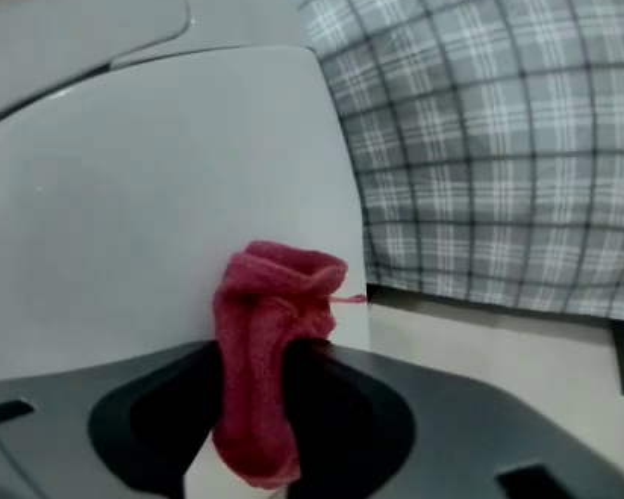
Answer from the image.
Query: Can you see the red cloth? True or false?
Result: True
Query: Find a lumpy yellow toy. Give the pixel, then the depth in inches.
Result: Not in this picture
